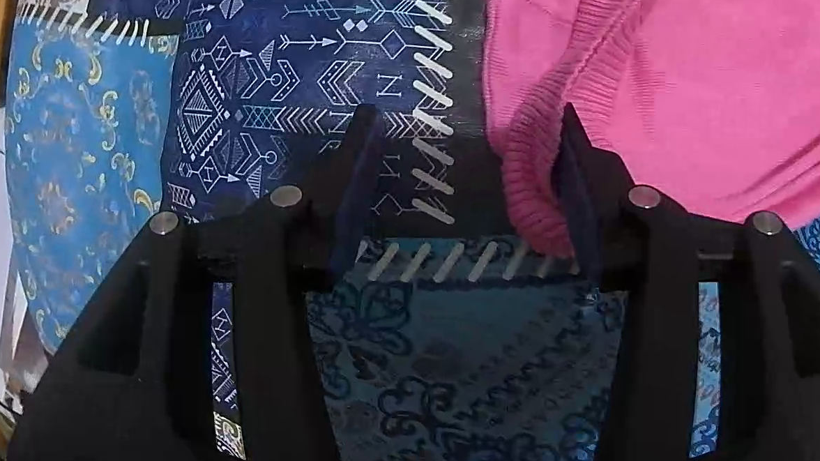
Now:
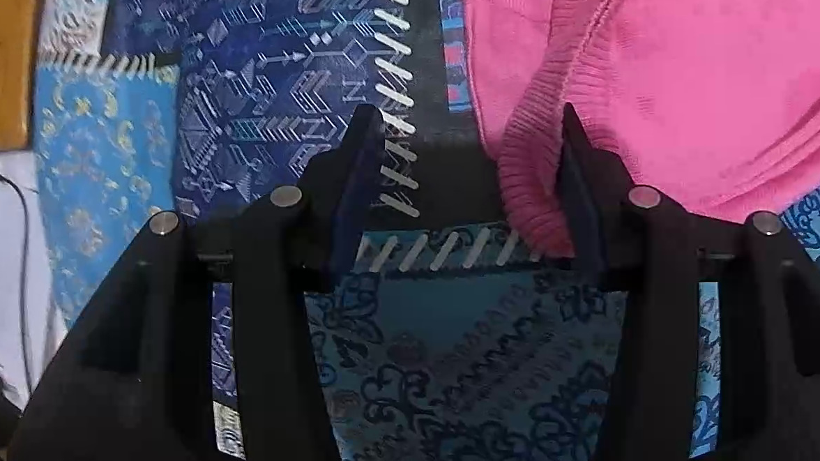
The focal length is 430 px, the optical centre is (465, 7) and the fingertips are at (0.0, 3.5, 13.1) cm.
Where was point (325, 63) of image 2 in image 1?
[359, 52]
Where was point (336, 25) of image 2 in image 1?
[373, 12]
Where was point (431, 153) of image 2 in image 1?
[469, 158]
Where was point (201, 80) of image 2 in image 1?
[209, 56]
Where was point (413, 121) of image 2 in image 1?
[451, 122]
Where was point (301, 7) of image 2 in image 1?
out of view
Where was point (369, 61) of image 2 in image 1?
[408, 54]
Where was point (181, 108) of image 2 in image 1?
[181, 84]
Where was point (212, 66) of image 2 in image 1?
[223, 42]
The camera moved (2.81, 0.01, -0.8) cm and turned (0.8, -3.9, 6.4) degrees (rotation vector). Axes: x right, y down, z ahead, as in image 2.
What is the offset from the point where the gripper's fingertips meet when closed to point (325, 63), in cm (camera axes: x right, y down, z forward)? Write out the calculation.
Match in image 1: (359, 52)
Lens distortion: small
Corrected for the turn = (359, 52) rotated by (-0.8, 3.9, -6.4) degrees = (395, 67)
Shift in x = 395 - 325 = 70 px
Pixels from centre = 395 - 465 = -70 px
Depth = (focal length * move right - pixels from centre * move ahead) / shift = (430 * 2.81 - (-70) * (-0.8)) / 70 = (1208.3 - 56) / 70 = 1152.3 / 70 = 16.5 cm
Right of the camera: about -5.6 cm
Down from the camera: about 2.2 cm
Offset = (right, down, depth) - fingertips = (-5.6, 2.2, 16.5) - (0.0, 3.5, 13.1) = (-5.6, -1.3, 3.4) cm
Between the fingers? no
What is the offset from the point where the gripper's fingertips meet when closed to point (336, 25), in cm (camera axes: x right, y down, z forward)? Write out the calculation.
Match in image 1: (373, 12)
Lens distortion: small
Corrected for the turn = (373, 12) rotated by (-0.8, 3.9, -6.4) degrees = (405, 26)
Shift in x = 405 - 336 = 69 px
Pixels from centre = 405 - 465 = -60 px
Depth = (focal length * move right - pixels from centre * move ahead) / shift = (430 * 2.81 - (-60) * (-0.8)) / 69 = (1208.3 - 48) / 69 = 1160.3 / 69 = 16.8 cm
Right of the camera: about -5.2 cm
Down from the camera: about 0.7 cm
Offset = (right, down, depth) - fingertips = (-5.2, 0.7, 16.8) - (0.0, 3.5, 13.1) = (-5.2, -2.8, 3.7) cm
Between the fingers? no
